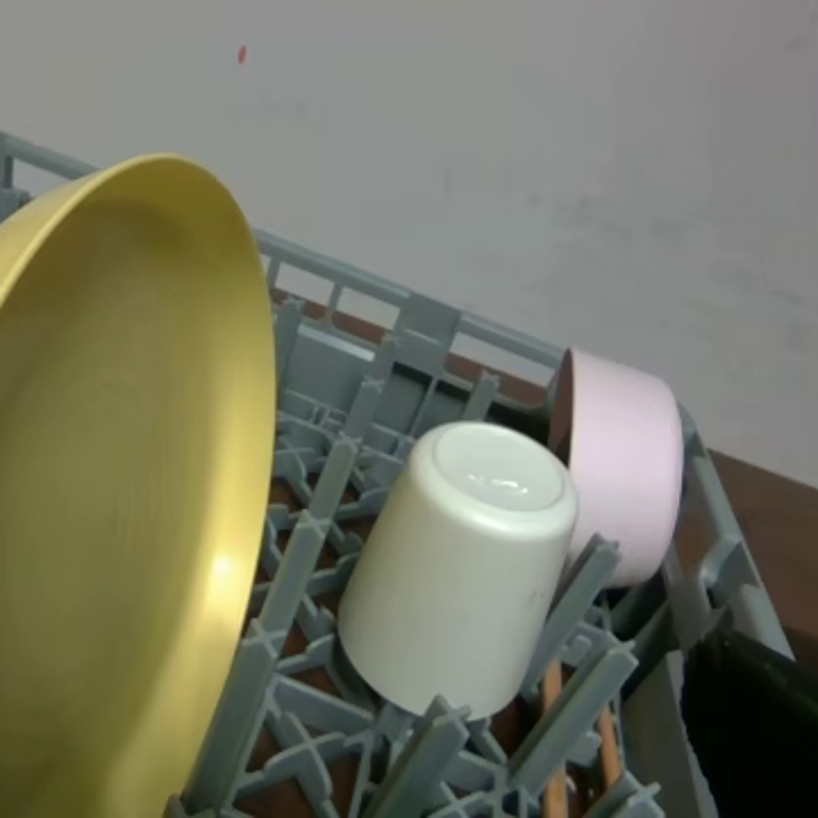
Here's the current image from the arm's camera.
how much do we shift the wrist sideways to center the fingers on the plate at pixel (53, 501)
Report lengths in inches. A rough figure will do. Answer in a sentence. The TCP must translate sideways to align with the plate at pixel (53, 501), by 3 inches left.
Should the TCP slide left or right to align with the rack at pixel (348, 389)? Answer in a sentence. With respect to the fingers, the rack at pixel (348, 389) is located on the right.
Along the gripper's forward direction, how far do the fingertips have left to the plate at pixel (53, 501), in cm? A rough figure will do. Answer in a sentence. The gripper's remaining advance to be level with the plate at pixel (53, 501) is 9 centimetres.
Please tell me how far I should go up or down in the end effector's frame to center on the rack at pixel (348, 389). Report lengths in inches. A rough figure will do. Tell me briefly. The gripper should go 4 inches down.
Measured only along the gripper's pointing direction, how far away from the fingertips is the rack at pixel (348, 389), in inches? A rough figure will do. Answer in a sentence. The along-axis distance from the fingertips to the rack at pixel (348, 389) works out to 13 inches.
